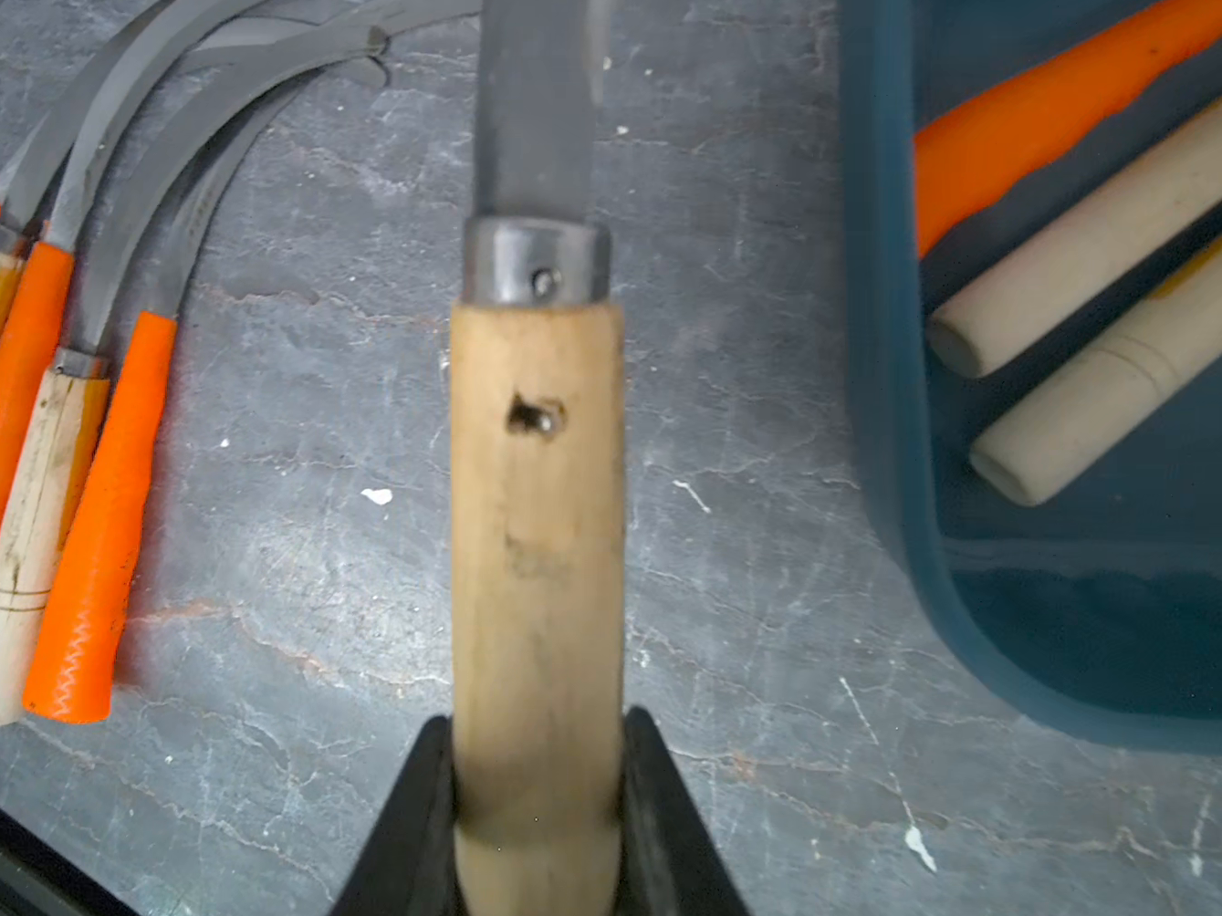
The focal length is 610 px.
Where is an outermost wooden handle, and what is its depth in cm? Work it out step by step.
Location: (537, 366)
Edge pixels: (452, 625), (622, 624)
Size in pixels = √((622 − 452)² + (625 − 624)²) = 170 px
True size ≈ 1.9 cm
Distance from the camera = focal length × true size / size in pixels = 610 × 1.9 / 170 = 6.8 cm
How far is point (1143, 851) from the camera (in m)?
0.202
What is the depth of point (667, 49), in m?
0.218
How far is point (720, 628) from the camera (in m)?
0.218
